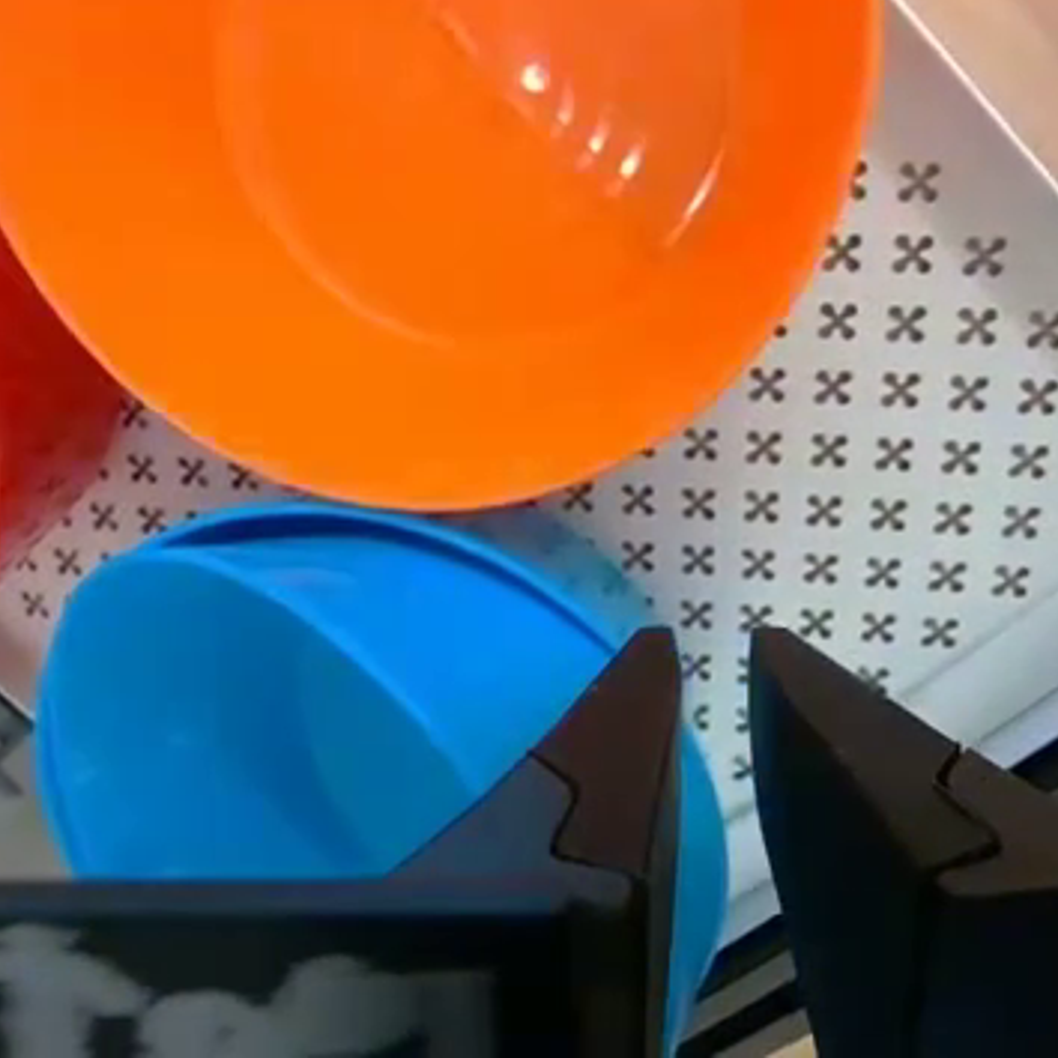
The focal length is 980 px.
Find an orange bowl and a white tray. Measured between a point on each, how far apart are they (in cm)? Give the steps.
Orange bowl: at (416, 216), depth ≈ 16.6 cm
White tray: at (966, 443), depth ≈ 16.8 cm
Offset across the image ≈ 10.2 cm
Depth offset = 16.8 − 16.6 = 0.2 cm
Straight-line distance = √(offset across the image² + depth offset²) = √(10.2² + 0.2²) = 10.2 cm
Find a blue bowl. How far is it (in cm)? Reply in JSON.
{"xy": [204, 694], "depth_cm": 17.7}
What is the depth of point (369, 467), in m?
0.143
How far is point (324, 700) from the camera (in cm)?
18.8
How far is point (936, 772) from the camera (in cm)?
7.2
